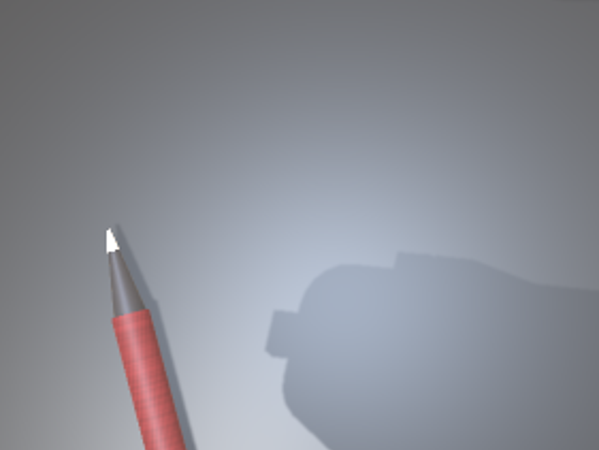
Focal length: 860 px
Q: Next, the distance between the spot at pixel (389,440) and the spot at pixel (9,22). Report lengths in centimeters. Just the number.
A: 15
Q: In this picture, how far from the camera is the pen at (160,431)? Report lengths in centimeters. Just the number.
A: 21
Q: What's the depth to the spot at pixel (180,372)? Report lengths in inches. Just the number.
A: 8
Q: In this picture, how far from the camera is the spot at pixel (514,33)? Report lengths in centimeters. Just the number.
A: 21
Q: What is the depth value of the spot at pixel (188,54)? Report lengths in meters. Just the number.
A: 0.22
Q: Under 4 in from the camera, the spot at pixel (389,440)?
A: No
